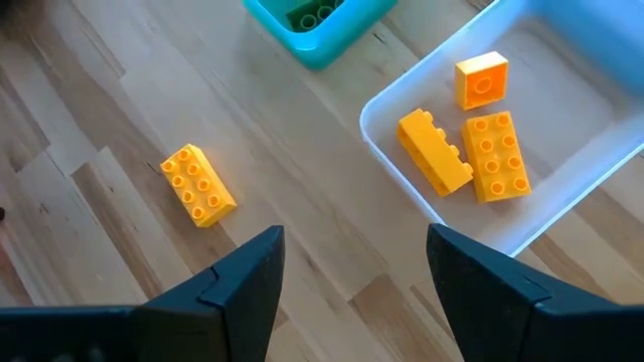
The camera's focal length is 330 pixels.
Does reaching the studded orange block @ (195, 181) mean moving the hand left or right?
left
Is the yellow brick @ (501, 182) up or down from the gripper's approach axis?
down
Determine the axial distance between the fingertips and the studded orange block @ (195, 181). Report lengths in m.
about 0.154 m
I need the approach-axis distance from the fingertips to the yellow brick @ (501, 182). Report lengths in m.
about 0.123 m
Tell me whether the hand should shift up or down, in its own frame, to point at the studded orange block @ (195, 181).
down
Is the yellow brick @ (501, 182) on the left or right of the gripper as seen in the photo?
right
